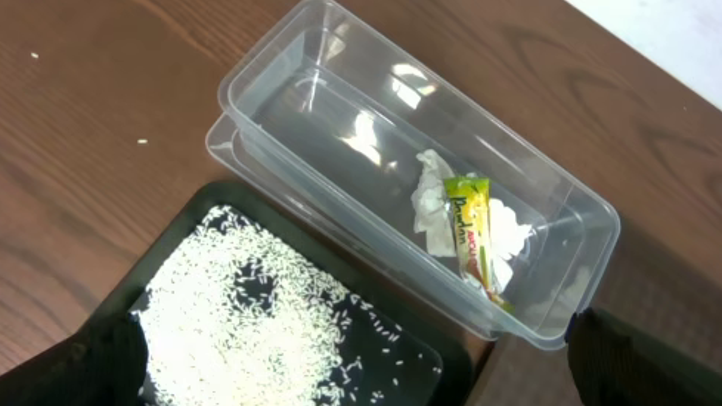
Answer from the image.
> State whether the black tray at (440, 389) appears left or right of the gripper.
right
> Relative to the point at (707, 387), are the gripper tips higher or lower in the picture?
higher
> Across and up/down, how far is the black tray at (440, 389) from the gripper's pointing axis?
76 mm to the right, 281 mm down
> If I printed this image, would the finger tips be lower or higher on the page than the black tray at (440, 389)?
higher
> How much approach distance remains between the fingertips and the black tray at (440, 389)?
214 mm
